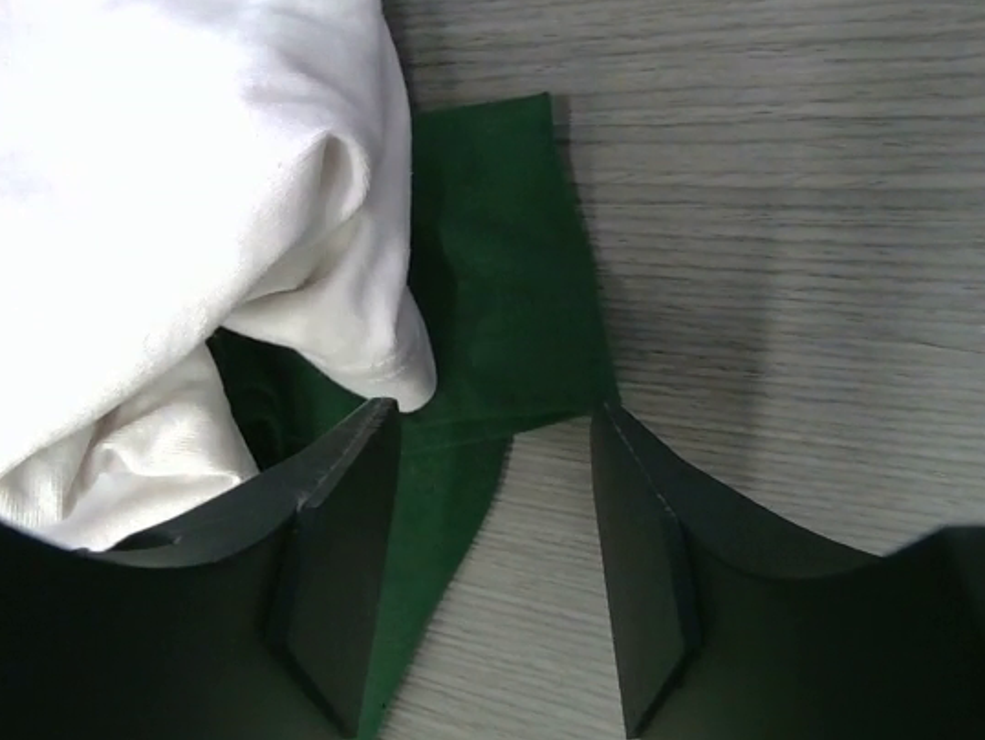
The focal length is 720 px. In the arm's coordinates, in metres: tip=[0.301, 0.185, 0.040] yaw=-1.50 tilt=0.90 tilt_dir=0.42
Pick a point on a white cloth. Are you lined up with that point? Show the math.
White cloth: at (162, 107)
Going straight down, the gripper lands at: (526, 409)
Error right in the picture ≈ -0.050 m
Error up in the picture ≈ 0.061 m
Picture right, in the arm's axes = (cos(yaw), sin(yaw)) = (cos(-1.50), sin(-1.50)) = (0.071, -0.997)
Picture up, in the arm's axes = (-sin(yaw), cos(yaw)) = (0.997, 0.071)
Move = error right × picture right + error up × picture up = -0.050 × (0.071, -0.997) + 0.061 × (0.997, 0.071) = (0.057, 0.054) m
Target = tip + move = (0.301, 0.185) + (0.057, 0.054) = (0.358, 0.239) m
Length of the move = √(0.057² + 0.054²) = 0.079 m
Lined up (within 0.02 m)? 0.079 ≥ 0.02, so no
